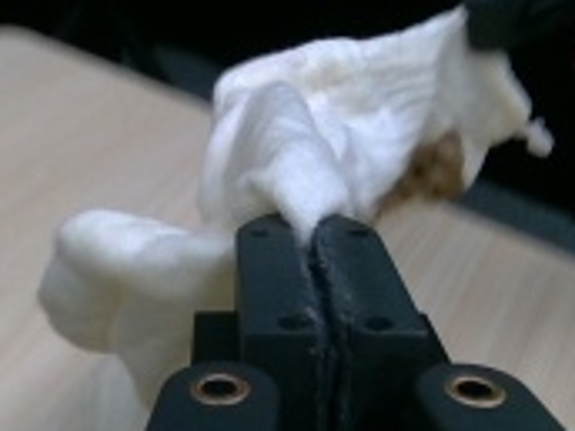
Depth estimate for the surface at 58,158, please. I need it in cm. I'd say 44.3 centimetres.
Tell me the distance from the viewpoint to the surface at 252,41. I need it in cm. I'd estimate 143.9 centimetres.
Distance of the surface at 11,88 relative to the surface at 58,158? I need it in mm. About 93 millimetres, straight-line.
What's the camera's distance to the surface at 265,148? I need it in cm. About 16.4 centimetres.
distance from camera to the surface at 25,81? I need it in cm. Depth: 50.9 centimetres.
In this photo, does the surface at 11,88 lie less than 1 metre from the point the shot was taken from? yes
